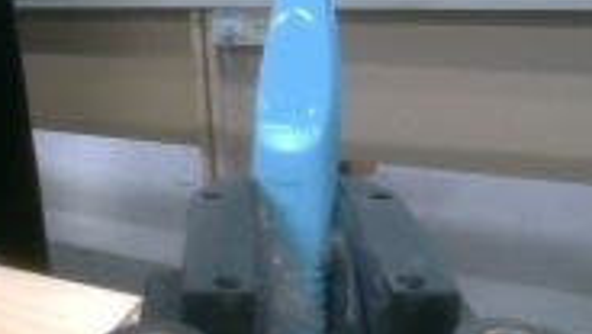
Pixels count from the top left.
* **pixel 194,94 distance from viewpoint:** 1.60m
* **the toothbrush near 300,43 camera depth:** 0.10m
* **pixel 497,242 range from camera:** 1.94m
